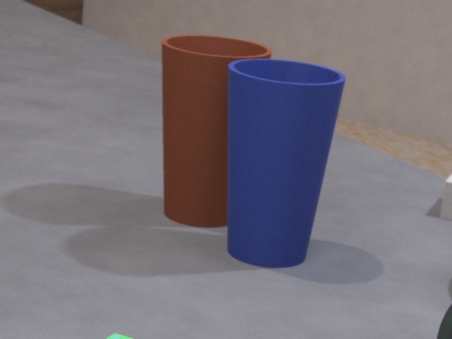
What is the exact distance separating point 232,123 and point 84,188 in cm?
15.8

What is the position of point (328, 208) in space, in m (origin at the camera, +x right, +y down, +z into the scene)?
(0.069, 0.026, 0.767)

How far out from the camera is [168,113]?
695mm

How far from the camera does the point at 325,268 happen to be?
66.0 centimetres

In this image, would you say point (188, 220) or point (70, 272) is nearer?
point (70, 272)

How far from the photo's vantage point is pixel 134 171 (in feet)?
2.642

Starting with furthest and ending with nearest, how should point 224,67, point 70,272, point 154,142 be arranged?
point 154,142 → point 224,67 → point 70,272

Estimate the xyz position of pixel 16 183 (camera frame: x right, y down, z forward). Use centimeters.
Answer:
(-13.8, 0.9, 75.6)

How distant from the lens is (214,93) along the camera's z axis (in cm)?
67.5

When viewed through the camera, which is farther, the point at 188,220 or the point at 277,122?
the point at 188,220

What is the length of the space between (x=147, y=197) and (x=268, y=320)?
0.642ft

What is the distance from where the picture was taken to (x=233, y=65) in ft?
2.117

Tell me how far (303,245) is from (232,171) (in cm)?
5.9

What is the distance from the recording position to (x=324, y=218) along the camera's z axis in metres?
0.746

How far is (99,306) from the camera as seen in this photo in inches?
22.77

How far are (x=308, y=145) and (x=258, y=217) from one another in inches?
1.95

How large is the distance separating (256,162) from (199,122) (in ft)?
0.212

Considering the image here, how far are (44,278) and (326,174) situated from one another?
0.978ft

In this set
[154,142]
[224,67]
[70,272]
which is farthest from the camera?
[154,142]

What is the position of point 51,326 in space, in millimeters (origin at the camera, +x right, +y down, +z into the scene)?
(-83, 75, 550)

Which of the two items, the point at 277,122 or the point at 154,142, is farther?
the point at 154,142

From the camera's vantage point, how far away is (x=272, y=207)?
638 millimetres

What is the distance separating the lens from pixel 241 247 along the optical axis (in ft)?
2.146
